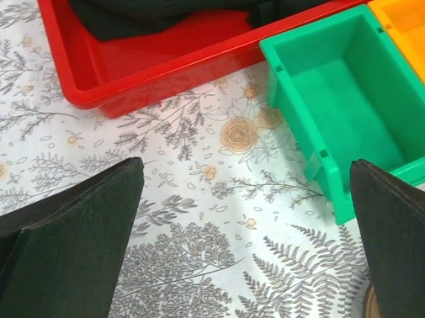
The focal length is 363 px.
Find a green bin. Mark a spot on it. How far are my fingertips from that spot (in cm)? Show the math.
Where the fingertips would meet: pixel (247, 165), depth ≈ 14.9 cm
Green bin: pixel (361, 95), depth ≈ 40.9 cm
Ahead = object depth - fingertip depth = 40.9 - 14.9 = 26.0 cm
Right of the fingertips ≈ 12.5 cm
Down from the fingertips ≈ -4.7 cm
Straight-line distance = √(ahead² + right² + down²) = √(26.0² + 12.5² + (-4.7)²) = 29.2 cm
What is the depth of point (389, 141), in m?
0.39
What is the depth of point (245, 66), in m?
0.42
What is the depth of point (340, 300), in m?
0.33
